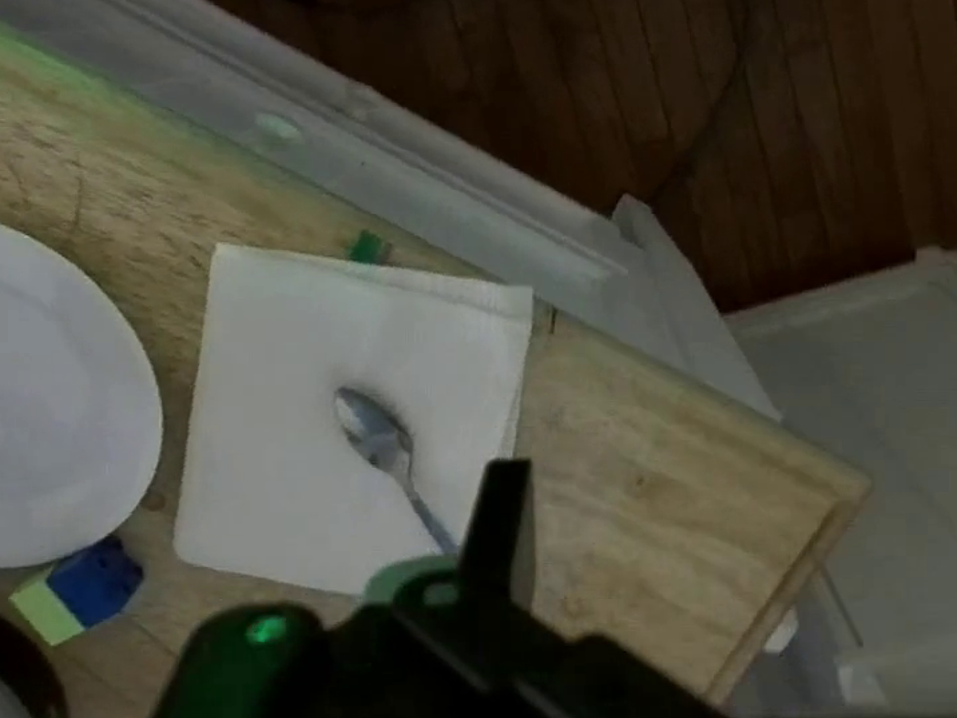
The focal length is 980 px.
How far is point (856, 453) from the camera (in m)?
0.909
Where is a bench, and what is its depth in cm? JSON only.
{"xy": [660, 468], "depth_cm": 49.8}
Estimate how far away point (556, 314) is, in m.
0.469
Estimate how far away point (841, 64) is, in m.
1.384
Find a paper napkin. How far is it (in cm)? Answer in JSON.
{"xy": [285, 413], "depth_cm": 46.9}
